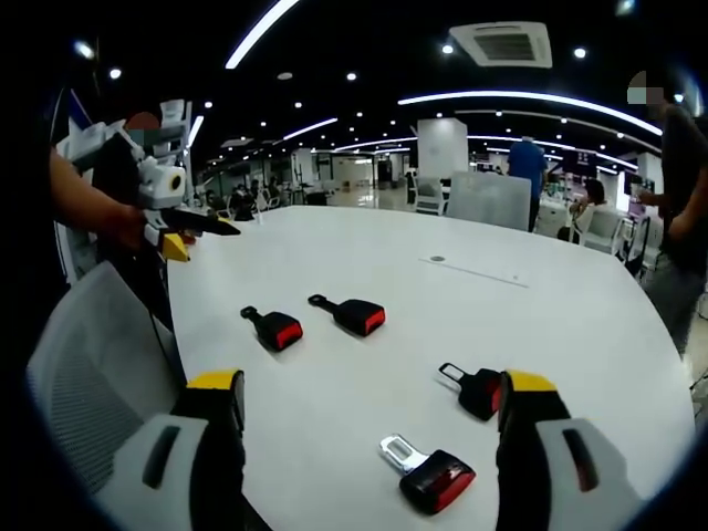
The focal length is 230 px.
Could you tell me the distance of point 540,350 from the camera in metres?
0.259

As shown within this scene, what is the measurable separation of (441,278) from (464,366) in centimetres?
26.3

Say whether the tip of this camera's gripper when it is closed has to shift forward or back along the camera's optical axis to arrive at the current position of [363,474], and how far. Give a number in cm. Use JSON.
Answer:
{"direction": "forward", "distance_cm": 2.2}

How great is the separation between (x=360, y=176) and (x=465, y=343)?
637.9cm

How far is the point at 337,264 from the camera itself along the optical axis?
0.597 m

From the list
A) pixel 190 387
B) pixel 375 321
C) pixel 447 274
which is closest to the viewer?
pixel 190 387

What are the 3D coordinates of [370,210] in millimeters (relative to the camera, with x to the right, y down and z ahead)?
(40, -363, 1356)

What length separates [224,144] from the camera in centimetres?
478.5

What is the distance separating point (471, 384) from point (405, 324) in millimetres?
159

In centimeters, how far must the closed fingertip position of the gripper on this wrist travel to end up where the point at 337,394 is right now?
13.8

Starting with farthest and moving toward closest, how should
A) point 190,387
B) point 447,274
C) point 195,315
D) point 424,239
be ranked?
point 424,239
point 447,274
point 195,315
point 190,387

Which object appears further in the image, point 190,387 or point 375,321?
point 375,321

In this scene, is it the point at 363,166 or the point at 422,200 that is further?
the point at 363,166

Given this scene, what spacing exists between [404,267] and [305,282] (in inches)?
9.31

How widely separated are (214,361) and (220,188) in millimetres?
6873

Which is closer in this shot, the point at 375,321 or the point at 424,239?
the point at 375,321

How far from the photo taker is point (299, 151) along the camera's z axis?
5871mm

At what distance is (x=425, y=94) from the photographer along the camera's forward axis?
3.428 metres

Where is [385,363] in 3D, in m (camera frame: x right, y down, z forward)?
(0.028, 0.116, 0.281)

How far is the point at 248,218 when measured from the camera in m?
1.448

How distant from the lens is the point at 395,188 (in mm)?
5778

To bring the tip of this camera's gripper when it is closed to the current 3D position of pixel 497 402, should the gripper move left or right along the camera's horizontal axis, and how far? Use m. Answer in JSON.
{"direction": "right", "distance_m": 0.130}

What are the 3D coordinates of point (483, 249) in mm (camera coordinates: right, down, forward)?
(382, -72, 671)

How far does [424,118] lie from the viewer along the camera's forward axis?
460.4 centimetres

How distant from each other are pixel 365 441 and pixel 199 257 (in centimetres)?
87.4

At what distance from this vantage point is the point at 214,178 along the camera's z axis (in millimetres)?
5274

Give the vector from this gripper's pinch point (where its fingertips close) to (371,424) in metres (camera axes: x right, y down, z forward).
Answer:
(0.004, 0.091, 0.074)
